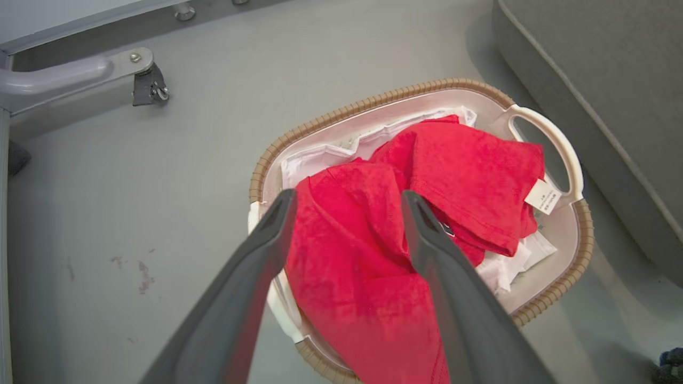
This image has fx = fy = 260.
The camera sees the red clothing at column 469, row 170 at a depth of 0.250 m.
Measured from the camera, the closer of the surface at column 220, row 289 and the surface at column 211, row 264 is the surface at column 220, row 289.
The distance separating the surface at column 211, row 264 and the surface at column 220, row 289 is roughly 0.334 m.
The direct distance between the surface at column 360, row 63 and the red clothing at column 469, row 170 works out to 0.320 m.
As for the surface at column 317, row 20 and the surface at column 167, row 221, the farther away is the surface at column 317, row 20.
